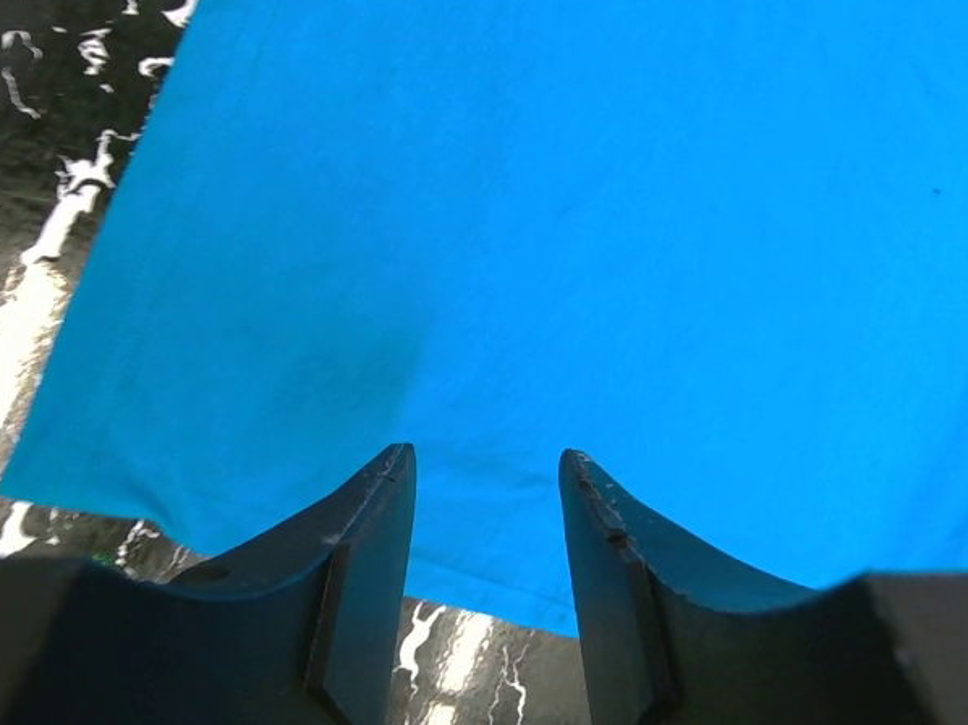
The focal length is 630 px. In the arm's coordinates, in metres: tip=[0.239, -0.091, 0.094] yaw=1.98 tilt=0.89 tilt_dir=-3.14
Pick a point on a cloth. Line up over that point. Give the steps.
Cloth: at (682, 237)
Spot straight below the gripper: (383, 422)
Offset right in the image ≈ 0.135 m
Offset up in the image ≈ 0.077 m
Image right, in the arm's axes = (cos(yaw), sin(yaw)) = (cos(1.98), sin(1.98)) = (-0.398, 0.917)
Image up, in the arm's axes = (-sin(yaw), cos(yaw)) = (-0.917, -0.398)
Move = offset right × image right + offset up × image up = 0.135 × (-0.398, 0.917) + 0.077 × (-0.917, -0.398) = (-0.124, 0.093) m
Target = tip + move = (0.239, -0.091) + (-0.124, 0.093) = (0.115, 0.002) m
Length of the move = √((-0.124)² + 0.093²) = 0.155 m
Lined up to begin with (within 0.02 m)? 0.155 ≥ 0.02, so no
